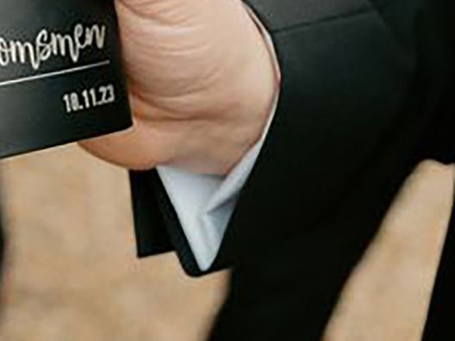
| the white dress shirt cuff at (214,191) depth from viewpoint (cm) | 95.3 |
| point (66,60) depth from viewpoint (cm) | 80.9 |
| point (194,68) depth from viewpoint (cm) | 91.8 |
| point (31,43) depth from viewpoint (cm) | 79.9 |
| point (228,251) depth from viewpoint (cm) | 94.3 |
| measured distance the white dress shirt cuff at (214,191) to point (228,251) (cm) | 2.5 |
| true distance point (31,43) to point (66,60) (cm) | 1.6 |
